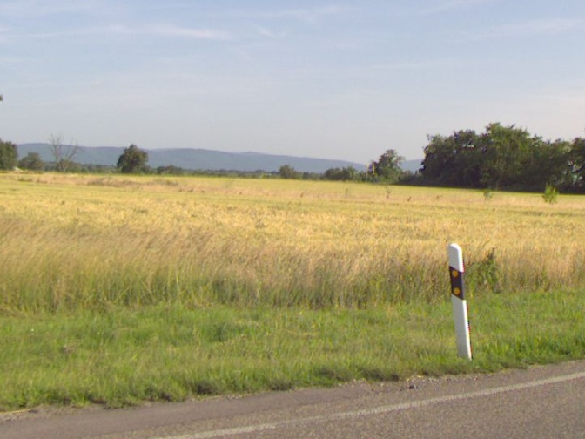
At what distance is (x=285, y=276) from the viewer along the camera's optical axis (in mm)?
12483

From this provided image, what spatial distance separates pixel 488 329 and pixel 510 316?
40.1 inches

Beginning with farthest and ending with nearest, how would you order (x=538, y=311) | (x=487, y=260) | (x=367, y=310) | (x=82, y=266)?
(x=487, y=260), (x=82, y=266), (x=367, y=310), (x=538, y=311)

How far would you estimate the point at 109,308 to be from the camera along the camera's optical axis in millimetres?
11313

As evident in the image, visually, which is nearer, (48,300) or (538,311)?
(538,311)

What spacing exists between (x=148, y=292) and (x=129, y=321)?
149cm

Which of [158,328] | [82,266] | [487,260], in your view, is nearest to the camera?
[158,328]

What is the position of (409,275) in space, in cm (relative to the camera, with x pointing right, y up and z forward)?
(172, -80, 1277)

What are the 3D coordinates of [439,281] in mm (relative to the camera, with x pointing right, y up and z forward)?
(2169, -888, 12849)

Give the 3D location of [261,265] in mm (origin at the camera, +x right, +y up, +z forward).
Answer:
(-475, -673, 13401)

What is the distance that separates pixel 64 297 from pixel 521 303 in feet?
19.8

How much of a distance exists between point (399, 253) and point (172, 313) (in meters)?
4.57

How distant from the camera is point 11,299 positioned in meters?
11.0

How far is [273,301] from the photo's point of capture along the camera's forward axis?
1200 centimetres

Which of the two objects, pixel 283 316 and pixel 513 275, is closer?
pixel 283 316

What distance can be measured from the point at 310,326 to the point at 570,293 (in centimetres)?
447

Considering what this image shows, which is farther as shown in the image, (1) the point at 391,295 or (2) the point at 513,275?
(2) the point at 513,275

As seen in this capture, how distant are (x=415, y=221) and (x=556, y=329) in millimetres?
16909

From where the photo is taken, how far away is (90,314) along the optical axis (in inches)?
432

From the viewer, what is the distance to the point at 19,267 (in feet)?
37.4

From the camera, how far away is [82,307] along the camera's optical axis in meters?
11.3

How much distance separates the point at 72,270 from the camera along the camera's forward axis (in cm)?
1187

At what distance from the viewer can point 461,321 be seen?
9849 millimetres
